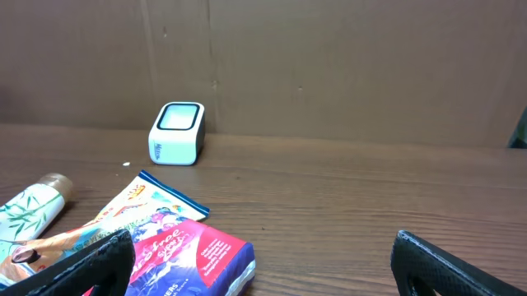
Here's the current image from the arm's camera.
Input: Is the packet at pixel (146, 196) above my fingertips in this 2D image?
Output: yes
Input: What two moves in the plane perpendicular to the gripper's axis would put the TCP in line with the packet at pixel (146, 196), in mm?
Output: 153 millimetres to the left, 134 millimetres down
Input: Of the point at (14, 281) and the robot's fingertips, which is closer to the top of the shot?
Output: the robot's fingertips
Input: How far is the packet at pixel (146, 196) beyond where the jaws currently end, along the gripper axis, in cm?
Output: 22.1 centimetres
